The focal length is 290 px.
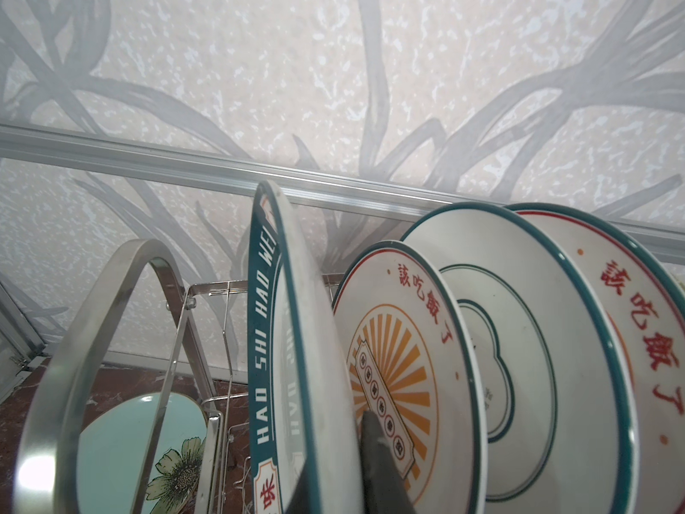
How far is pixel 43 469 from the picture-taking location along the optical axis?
100 mm

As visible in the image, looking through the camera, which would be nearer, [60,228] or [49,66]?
[49,66]

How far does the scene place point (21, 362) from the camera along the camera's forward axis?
0.538m

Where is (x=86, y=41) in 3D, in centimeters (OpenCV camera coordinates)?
(-25.6, -20.2, 29.3)

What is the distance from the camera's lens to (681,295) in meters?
0.118

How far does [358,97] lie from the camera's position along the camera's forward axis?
30.1cm

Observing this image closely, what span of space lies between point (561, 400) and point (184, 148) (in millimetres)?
399

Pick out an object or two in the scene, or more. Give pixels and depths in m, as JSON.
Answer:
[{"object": "lettered plate", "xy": [263, 356], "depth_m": 0.200}]

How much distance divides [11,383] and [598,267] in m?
0.816

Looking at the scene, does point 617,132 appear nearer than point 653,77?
No

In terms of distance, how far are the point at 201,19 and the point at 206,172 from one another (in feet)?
0.437

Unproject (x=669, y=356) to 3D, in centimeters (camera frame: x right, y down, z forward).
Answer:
(14.3, 4.0, 12.5)

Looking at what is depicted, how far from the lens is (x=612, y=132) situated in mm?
296

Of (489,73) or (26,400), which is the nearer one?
(489,73)

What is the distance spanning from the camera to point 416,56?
0.906 ft

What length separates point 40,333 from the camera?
0.569m

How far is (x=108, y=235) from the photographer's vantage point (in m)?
0.428

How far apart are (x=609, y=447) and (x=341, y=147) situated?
307 mm
